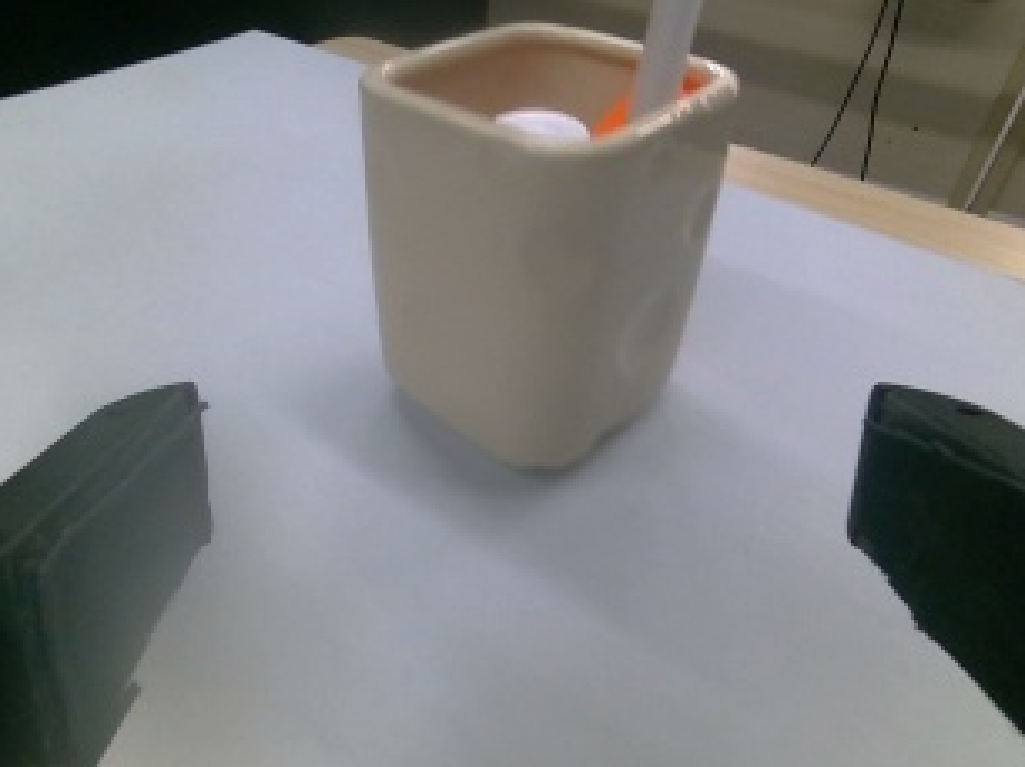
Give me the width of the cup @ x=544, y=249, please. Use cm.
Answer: about 9.4 cm
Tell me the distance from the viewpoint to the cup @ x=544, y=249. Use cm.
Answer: about 16.8 cm
